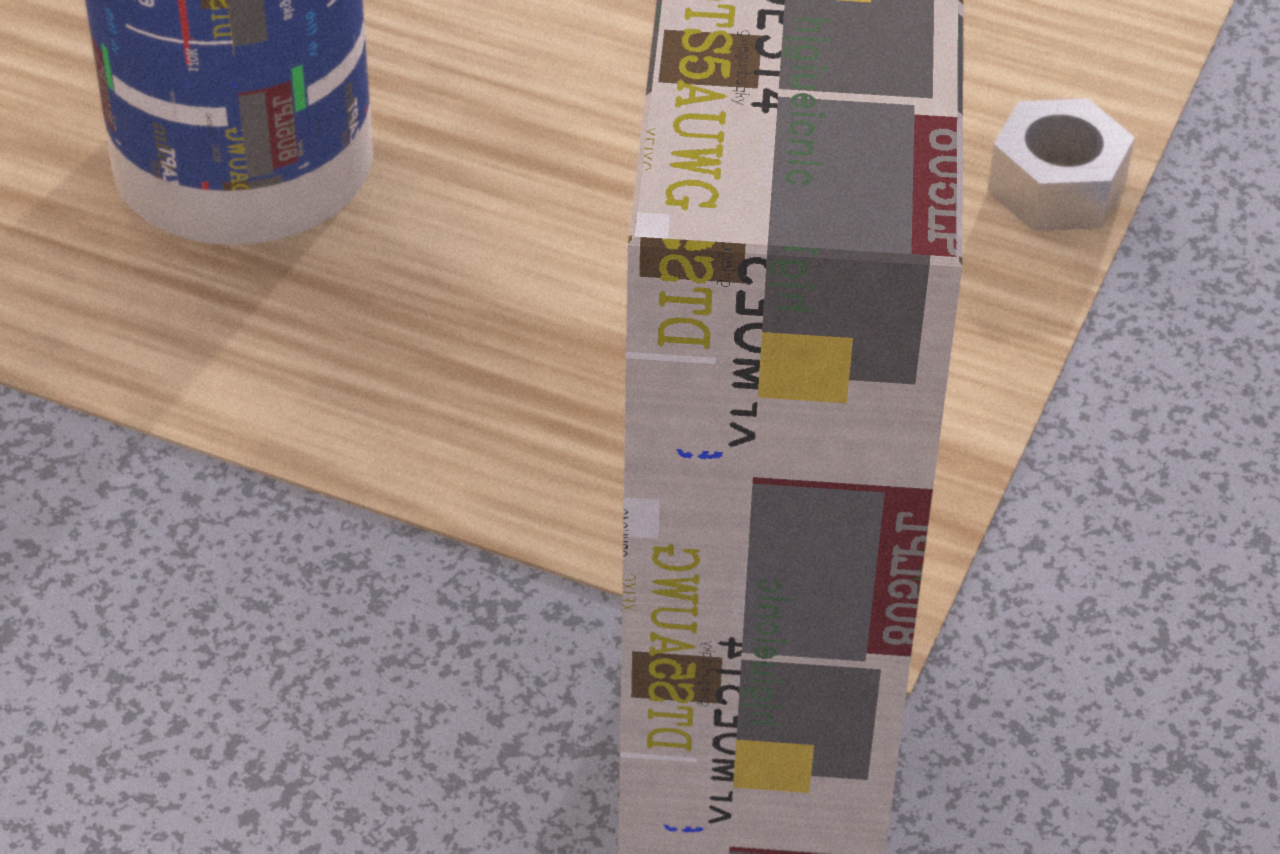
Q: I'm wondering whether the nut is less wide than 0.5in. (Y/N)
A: N.
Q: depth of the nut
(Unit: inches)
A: 24.2
